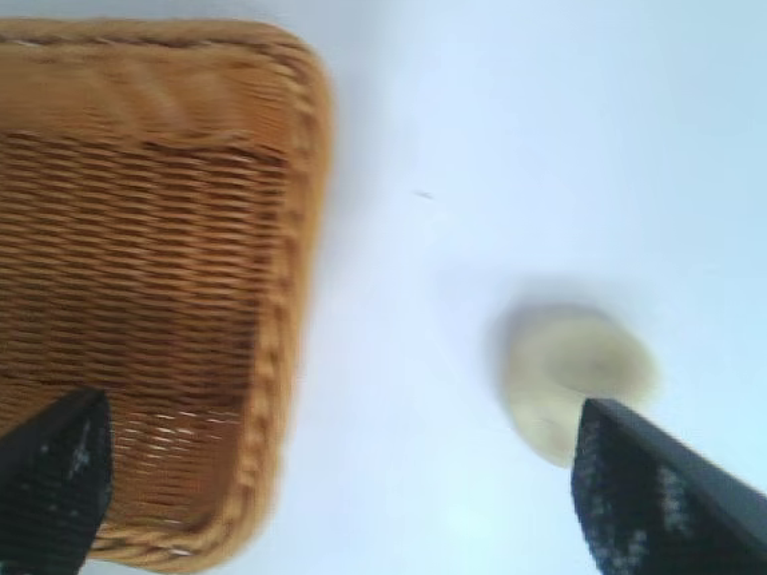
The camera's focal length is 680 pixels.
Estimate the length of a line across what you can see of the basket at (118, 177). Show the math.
True span ≈ 18.8 cm
Edge pixels: (115, 560), (120, 21)
Apparent span = √((120 − 115)² + (560 − 21)²) = 539 px
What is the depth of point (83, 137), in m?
0.327
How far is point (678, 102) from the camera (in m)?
0.298
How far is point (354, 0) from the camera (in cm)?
32.1
